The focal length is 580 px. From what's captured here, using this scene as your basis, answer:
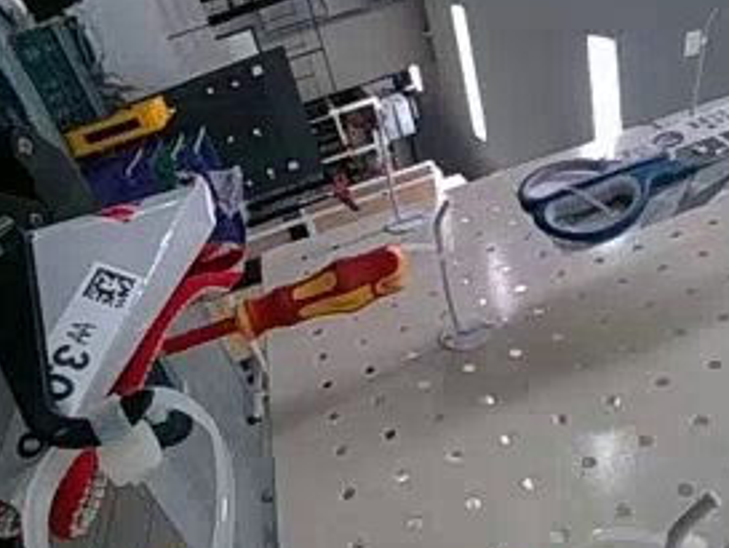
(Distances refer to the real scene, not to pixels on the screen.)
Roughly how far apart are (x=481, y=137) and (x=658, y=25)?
2.25m

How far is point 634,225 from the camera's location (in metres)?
0.30

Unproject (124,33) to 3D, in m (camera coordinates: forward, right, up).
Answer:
(4.185, -1.748, 1.756)

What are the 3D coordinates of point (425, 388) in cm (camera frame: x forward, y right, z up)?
(34.5, 3.7, -6.8)

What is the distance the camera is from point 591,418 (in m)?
0.29

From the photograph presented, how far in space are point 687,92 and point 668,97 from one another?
5.20 inches

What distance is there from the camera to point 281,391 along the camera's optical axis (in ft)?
1.24

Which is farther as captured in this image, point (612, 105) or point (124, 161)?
point (612, 105)

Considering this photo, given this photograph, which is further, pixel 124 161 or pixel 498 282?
pixel 124 161

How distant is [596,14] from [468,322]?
325.1cm

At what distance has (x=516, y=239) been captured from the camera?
1.483 ft

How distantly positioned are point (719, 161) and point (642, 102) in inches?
118.20

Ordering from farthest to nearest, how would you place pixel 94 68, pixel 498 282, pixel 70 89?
pixel 94 68
pixel 70 89
pixel 498 282

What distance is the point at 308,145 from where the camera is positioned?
143.80 inches

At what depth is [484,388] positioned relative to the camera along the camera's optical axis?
332 mm

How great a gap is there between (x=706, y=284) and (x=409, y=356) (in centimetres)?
18.8

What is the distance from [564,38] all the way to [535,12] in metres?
0.36

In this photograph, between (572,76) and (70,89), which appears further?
(572,76)

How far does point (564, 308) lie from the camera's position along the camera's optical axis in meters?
0.37

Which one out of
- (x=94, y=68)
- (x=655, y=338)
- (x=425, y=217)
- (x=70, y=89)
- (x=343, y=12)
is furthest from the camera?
(x=343, y=12)

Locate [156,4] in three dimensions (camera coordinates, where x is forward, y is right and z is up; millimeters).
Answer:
(4424, -1604, 2086)

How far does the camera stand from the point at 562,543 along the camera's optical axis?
246 mm

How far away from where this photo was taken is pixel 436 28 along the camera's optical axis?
5128 mm
